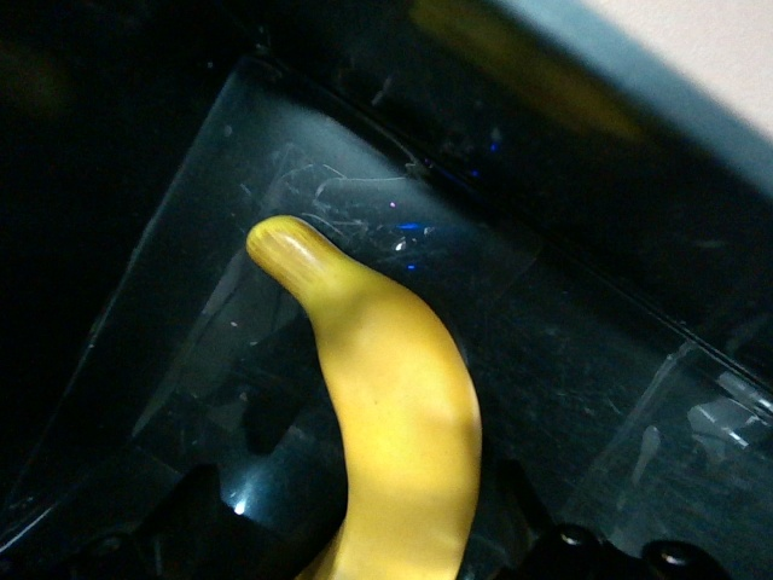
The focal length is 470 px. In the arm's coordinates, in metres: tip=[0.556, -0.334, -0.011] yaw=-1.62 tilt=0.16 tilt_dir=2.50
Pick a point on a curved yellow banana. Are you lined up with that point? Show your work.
Curved yellow banana: at (393, 423)
Spot straight below the gripper: (360, 472)
Offset right in the picture: about 0.015 m
Offset up in the picture: about 0.040 m
Picture right, in the arm's axes = (cos(yaw), sin(yaw)) = (cos(-1.62), sin(-1.62)) = (-0.049, -0.999)
Picture up, in the arm's axes = (-sin(yaw), cos(yaw)) = (0.999, -0.049)
Move = offset right * picture right + offset up * picture up = 0.015 * (-0.049, -0.999) + 0.040 * (0.999, -0.049) = (0.039, -0.017) m
Target = tip + move = (0.556, -0.334) + (0.039, -0.017) = (0.595, -0.351) m
Distance to move = sqrt(0.039^2 + (-0.017)^2) = 0.043 m
Lined up (within 0.02 m)? 0.043 >= 0.02, so no
